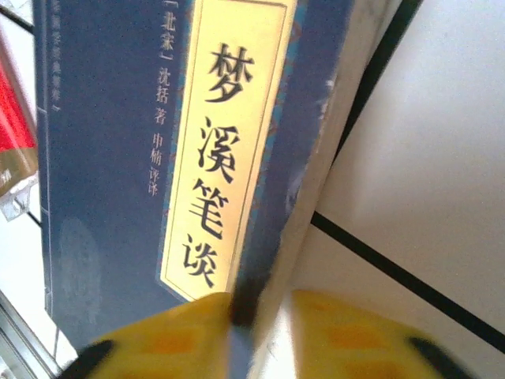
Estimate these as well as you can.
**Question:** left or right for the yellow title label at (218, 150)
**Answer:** From what I can see, left.

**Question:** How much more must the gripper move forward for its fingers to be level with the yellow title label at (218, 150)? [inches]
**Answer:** The yellow title label at (218, 150): 0.4 in.

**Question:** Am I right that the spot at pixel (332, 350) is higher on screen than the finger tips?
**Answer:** No.

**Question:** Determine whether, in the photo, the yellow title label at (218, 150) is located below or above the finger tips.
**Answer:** The yellow title label at (218, 150) appears above the finger tips in the photo.

